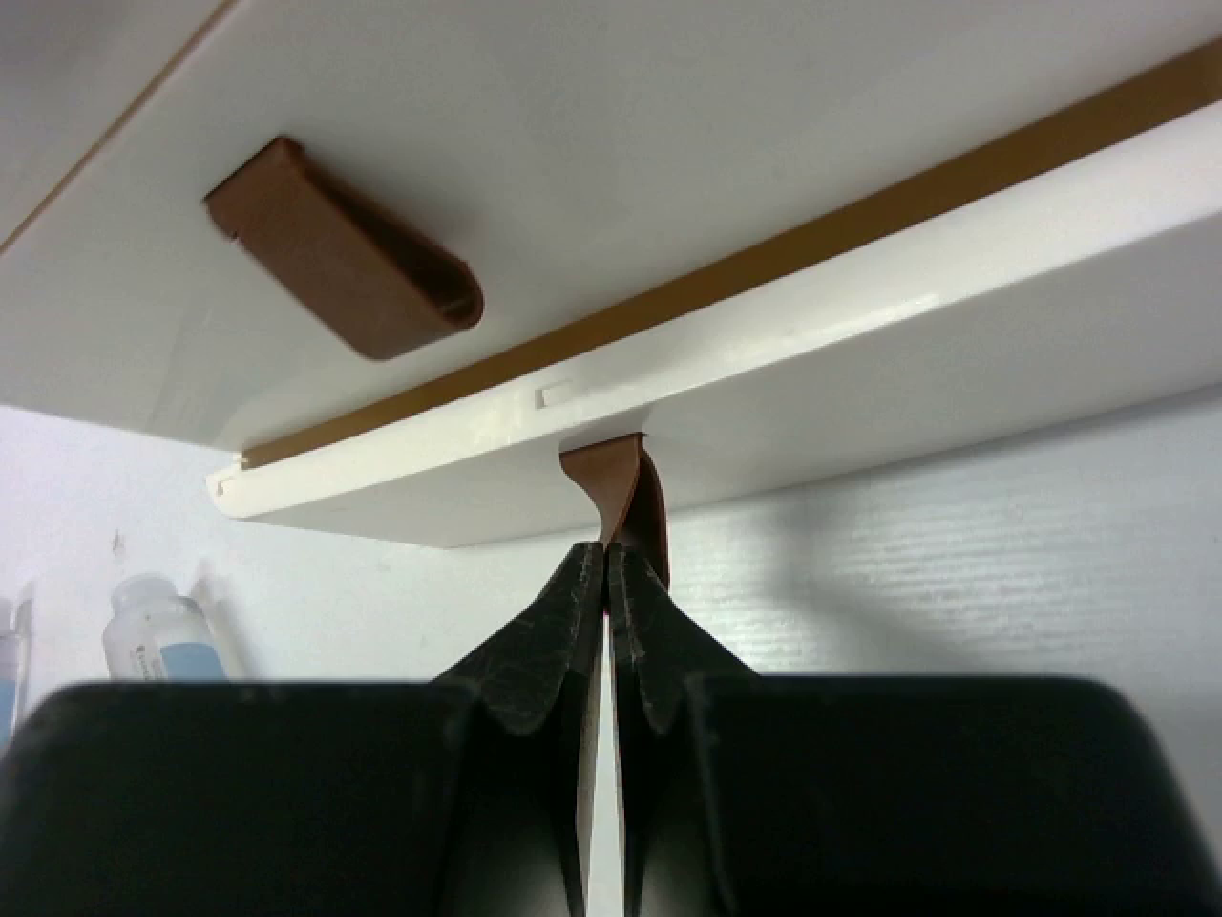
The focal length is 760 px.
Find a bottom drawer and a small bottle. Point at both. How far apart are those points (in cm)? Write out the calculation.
Bottom drawer: pixel (802, 363), depth ≈ 11.5 cm
Small bottle: pixel (159, 631), depth ≈ 31.4 cm
Difference in the image plane ≈ 23.5 cm
Depth difference = 31.4 - 11.5 = 19.9 cm
Distance = √(difference in the image plane² + depth difference²) = √(23.5² + 19.9²) = 30.8 cm
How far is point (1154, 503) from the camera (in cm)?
14.3
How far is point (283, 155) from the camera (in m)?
0.09
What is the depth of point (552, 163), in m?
0.10
